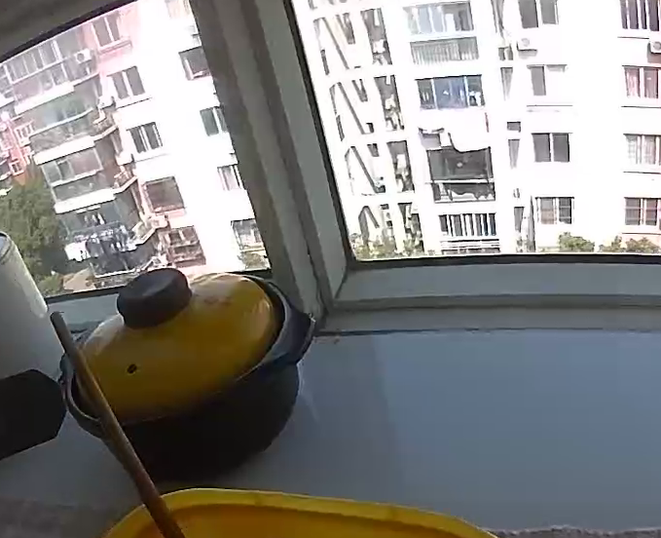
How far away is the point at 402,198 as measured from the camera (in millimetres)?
502

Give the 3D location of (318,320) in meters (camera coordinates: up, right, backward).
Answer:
(-0.044, -0.010, -0.513)

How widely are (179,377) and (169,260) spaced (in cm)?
26.6

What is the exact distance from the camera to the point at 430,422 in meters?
0.387

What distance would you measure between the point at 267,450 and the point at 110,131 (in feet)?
1.090

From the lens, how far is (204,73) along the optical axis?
1.569 ft

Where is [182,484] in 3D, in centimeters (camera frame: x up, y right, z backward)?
(-14.2, -10.2, -37.8)

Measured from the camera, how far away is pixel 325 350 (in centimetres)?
48.6

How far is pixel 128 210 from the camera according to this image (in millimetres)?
572

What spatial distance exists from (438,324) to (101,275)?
36.8 cm

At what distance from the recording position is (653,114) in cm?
40.7

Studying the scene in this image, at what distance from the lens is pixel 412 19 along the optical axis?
0.421 metres

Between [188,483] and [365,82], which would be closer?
[188,483]

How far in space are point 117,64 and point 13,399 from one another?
433 mm

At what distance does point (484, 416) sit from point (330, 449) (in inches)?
4.16

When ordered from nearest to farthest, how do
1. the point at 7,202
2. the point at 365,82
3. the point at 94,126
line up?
1. the point at 365,82
2. the point at 94,126
3. the point at 7,202

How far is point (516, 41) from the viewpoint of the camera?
1.347 ft

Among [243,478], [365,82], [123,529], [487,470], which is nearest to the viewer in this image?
[123,529]

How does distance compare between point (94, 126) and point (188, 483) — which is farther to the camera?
point (94, 126)

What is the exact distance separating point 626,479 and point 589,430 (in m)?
0.046

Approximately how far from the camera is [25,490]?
16.30 inches

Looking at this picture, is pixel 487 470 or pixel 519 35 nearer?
pixel 487 470

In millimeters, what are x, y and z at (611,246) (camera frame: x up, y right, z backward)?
(30, 236, -472)
